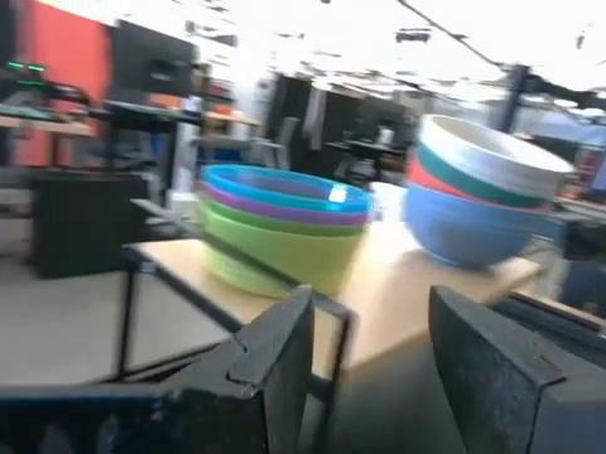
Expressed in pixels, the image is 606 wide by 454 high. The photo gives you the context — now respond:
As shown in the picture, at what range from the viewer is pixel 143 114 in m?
3.16

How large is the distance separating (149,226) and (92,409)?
9.322 feet

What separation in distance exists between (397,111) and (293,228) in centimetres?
450.5

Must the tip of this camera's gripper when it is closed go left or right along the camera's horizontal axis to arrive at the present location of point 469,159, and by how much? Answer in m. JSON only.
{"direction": "right", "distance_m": 0.130}

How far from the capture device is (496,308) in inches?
26.77

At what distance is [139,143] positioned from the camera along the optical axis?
3.40 meters

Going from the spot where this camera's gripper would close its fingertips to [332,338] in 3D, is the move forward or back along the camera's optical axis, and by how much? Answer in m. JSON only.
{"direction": "forward", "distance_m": 0.109}

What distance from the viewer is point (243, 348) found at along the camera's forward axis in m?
0.07

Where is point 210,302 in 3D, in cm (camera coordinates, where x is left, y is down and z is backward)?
(5.4, 4.4, -24.3)

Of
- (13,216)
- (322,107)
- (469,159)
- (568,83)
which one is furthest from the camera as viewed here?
(322,107)

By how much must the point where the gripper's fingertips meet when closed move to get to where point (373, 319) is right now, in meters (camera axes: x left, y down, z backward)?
(-0.024, 0.037, -0.140)

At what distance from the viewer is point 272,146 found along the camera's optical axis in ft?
15.58

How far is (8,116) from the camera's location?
217.1cm

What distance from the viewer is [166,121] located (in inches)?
131.53

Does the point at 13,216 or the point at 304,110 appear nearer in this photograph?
the point at 13,216

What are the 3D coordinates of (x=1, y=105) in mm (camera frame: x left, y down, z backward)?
(1603, -651, -2306)

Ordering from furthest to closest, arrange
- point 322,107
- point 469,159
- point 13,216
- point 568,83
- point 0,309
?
point 322,107 → point 13,216 → point 0,309 → point 568,83 → point 469,159

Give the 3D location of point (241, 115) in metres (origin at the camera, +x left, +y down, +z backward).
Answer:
(0.684, -1.266, -4.713)

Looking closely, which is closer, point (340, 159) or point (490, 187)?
point (490, 187)

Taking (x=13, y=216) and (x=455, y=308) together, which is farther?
(x=13, y=216)

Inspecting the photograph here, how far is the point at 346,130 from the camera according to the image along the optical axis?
4529 mm

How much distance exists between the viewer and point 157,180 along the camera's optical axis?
11.382 feet

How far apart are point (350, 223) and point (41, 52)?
3.64 m

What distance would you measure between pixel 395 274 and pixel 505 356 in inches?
10.97

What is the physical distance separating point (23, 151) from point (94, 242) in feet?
3.07

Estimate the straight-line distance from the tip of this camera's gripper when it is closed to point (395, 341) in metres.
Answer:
0.13
